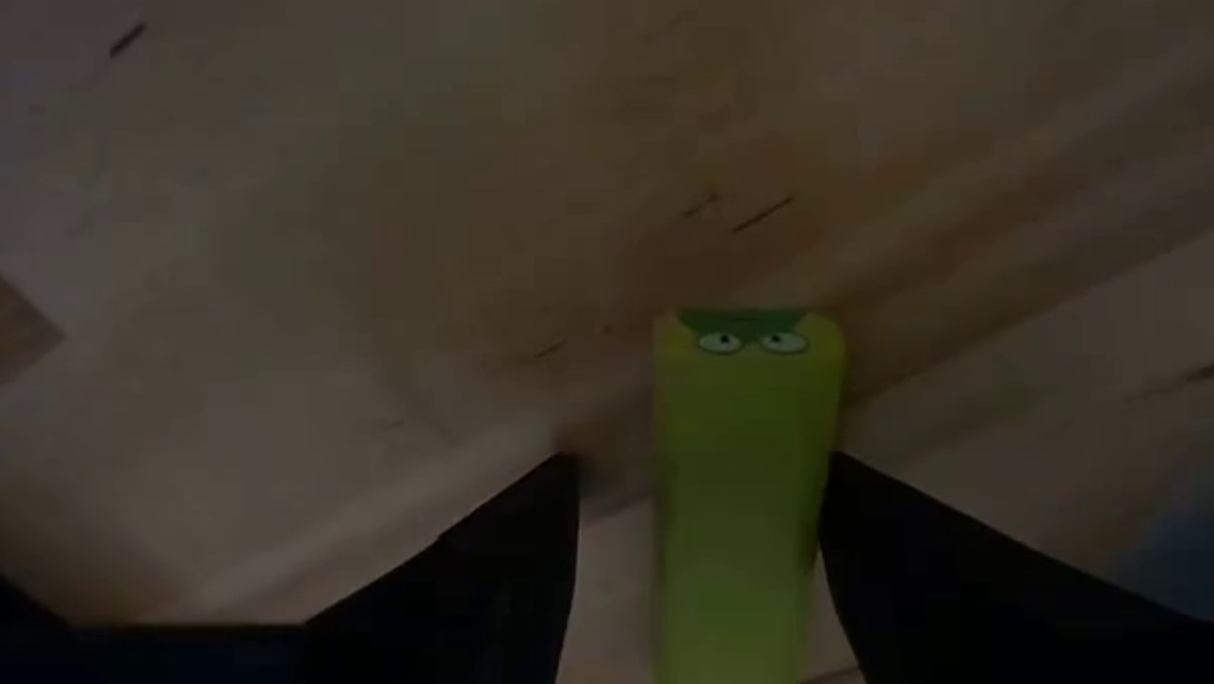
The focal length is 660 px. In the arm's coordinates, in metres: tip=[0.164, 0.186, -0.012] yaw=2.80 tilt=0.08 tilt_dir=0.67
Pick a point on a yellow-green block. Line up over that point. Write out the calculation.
Yellow-green block: pixel (739, 527)
Where the gripper would land: (697, 482)
Offset right in the image ≈ 0.006 m
Offset up in the image ≈ 0.002 m
Image right, in the arm's axes = (cos(yaw), sin(yaw)) = (cos(2.80), sin(2.80)) = (-0.942, 0.335)
Image up, in the arm's axes = (-sin(yaw), cos(yaw)) = (-0.335, -0.942)
Move = offset right · image right + offset up · image up = 0.006 · (-0.942, 0.335) + 0.002 · (-0.335, -0.942) = (-0.006, 0.000) m
Target = tip + move = (0.164, 0.186) + (-0.006, 0.000) = (0.158, 0.186) m
Length of the move = √((-0.006)² + 0.000²) = 0.006 m
Lined up already (within 0.02 m)? 0.006 < 0.02, so yes
